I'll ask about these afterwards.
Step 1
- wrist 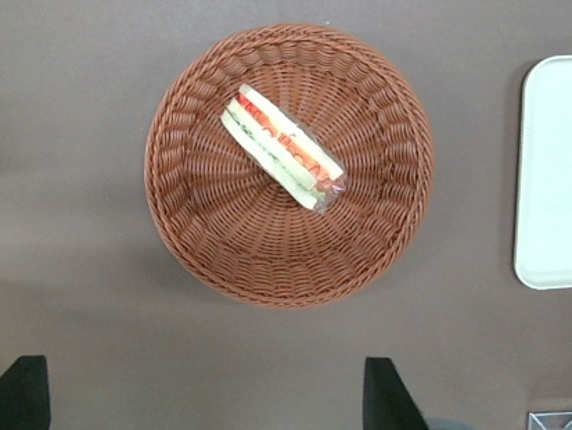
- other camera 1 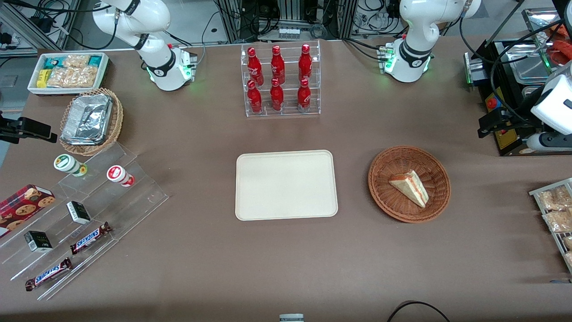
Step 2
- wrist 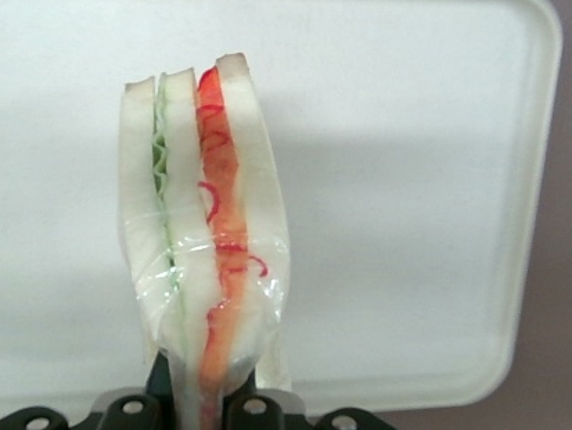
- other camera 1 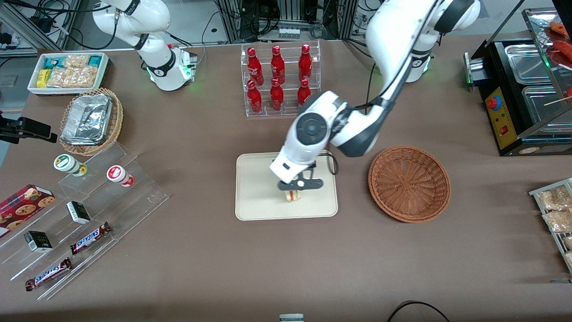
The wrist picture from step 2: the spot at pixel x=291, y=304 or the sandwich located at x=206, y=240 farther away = the spot at pixel x=291, y=304
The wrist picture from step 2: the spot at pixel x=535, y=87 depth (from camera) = 32.9 cm
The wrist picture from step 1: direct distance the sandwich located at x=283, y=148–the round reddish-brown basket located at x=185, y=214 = 15.1 cm
